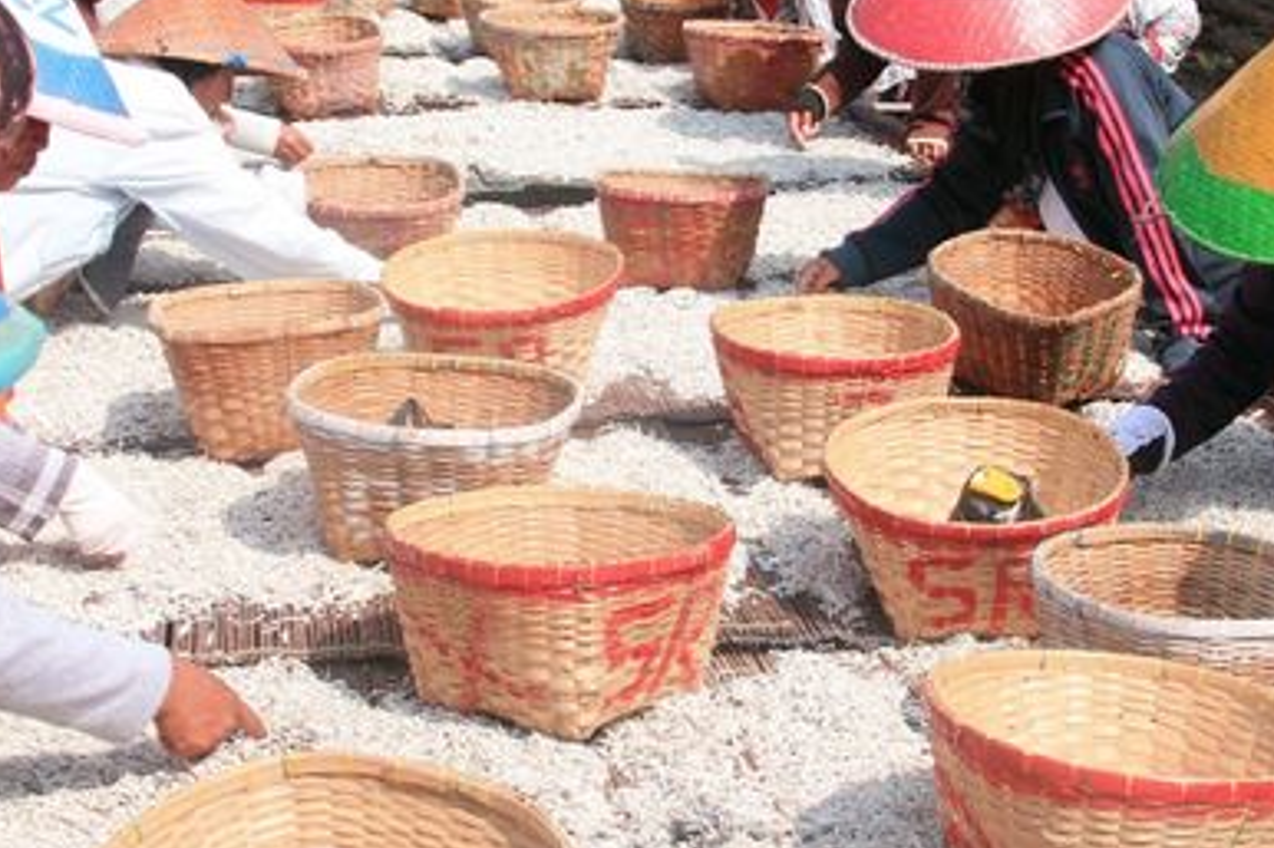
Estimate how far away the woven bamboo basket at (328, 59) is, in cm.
571.9
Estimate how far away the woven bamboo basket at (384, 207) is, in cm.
447.3
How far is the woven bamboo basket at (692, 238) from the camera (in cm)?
431.6
